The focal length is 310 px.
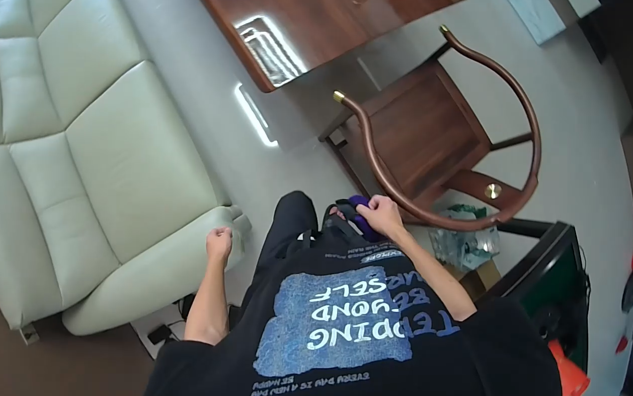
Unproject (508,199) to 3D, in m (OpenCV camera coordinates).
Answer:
(0.621, 0.007, 0.851)

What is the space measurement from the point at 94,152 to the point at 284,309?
1.242m

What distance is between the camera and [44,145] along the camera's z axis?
0.996 metres

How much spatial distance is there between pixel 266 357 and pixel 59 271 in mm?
1086

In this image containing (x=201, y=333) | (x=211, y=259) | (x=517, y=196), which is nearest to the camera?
(x=201, y=333)

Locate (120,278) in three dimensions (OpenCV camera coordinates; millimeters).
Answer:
(-768, 329, 1023)

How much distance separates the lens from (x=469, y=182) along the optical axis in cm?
114.3

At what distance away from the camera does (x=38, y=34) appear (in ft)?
3.547

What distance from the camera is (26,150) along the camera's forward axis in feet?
2.934

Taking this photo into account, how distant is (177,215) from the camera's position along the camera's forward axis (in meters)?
1.129

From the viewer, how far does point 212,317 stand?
0.484 meters

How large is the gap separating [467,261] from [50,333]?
1.955 metres

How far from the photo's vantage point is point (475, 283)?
137.7cm

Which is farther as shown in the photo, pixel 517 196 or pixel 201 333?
pixel 517 196

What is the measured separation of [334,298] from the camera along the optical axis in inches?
14.66

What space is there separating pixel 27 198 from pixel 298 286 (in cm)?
117.9

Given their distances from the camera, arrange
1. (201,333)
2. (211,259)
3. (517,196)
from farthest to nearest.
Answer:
(517,196) > (211,259) > (201,333)

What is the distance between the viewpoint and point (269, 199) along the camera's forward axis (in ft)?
5.159

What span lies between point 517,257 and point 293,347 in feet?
6.184

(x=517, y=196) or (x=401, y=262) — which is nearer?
(x=401, y=262)

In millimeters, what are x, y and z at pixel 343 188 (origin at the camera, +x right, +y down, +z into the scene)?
(139, -48, 1576)

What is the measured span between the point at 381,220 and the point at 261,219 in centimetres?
93.6
